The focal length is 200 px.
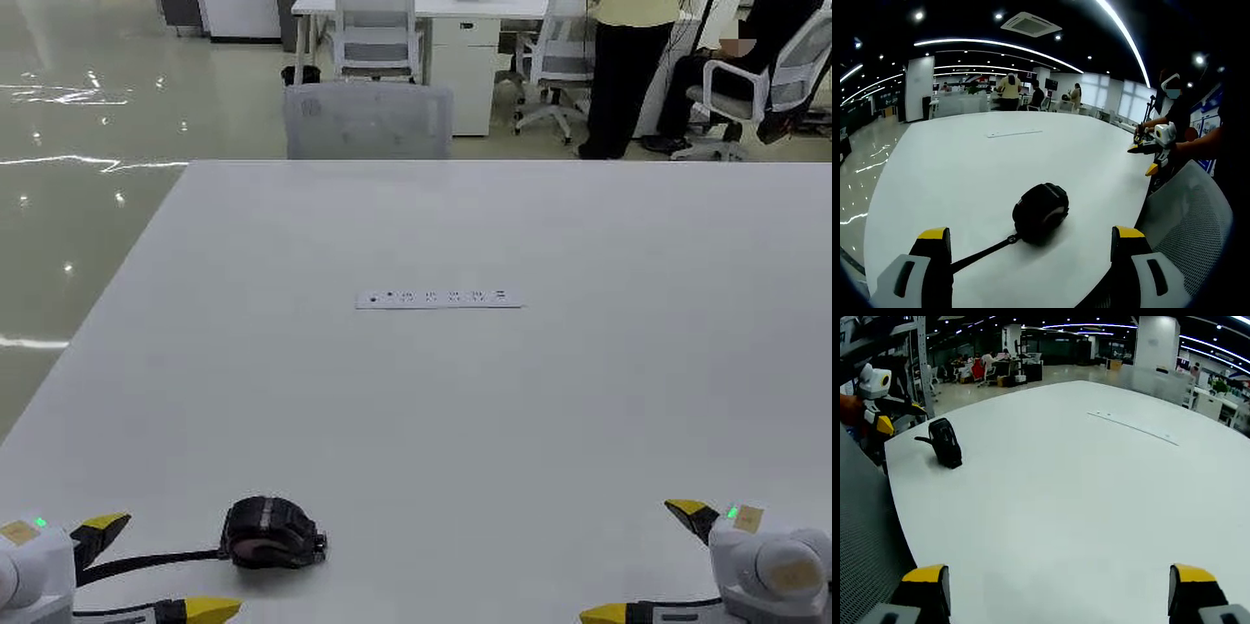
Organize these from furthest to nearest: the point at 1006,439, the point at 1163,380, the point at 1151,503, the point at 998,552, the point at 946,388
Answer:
1. the point at 946,388
2. the point at 1163,380
3. the point at 1006,439
4. the point at 1151,503
5. the point at 998,552

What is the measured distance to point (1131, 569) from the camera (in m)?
0.183

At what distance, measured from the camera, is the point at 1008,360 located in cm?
419.8

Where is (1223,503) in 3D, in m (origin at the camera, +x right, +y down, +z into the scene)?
(0.338, 0.062, 0.248)

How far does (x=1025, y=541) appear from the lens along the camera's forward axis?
22.2cm

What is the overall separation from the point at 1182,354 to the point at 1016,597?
7.449 metres

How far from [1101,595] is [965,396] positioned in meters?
4.372

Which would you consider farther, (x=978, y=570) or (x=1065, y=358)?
(x=1065, y=358)

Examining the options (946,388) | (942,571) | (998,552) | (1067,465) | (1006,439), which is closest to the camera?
(942,571)

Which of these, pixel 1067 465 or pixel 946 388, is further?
pixel 946 388

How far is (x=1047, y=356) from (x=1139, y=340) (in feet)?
9.768

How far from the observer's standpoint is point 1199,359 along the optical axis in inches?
161.06

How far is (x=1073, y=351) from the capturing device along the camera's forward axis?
5616mm

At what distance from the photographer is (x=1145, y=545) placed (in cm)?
20.7

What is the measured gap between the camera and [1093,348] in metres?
5.511

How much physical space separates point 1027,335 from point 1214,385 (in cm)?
544.7

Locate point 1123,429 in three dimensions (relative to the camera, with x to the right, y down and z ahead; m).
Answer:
(0.216, -0.114, 0.499)

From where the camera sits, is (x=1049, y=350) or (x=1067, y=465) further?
(x=1049, y=350)

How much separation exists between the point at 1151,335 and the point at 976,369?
518.4 cm

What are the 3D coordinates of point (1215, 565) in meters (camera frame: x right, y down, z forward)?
(0.225, 0.127, 0.159)

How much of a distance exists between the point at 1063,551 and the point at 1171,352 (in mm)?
6330

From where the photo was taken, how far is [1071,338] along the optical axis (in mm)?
5417

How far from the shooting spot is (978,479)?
1.070 feet
